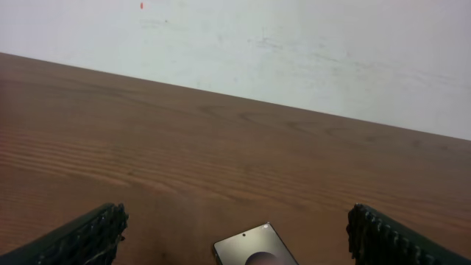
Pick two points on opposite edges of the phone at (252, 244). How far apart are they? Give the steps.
Actual size ~ 7.9 cm
Edge pixels: (214, 244), (283, 244)
Size in the image = 283 - 214 = 69 px
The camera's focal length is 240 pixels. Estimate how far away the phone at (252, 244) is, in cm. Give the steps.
Distance = focal length * actual size / size in the image = 240 * 7.9 / 69 = 27.5 cm
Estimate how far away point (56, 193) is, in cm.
28.0
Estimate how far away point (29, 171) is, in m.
0.299
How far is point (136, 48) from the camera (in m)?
0.568
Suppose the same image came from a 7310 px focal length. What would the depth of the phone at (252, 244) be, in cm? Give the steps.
Distance = focal length * actual size / size in the image = 7310 * 7.9 / 69 = 836.9 cm
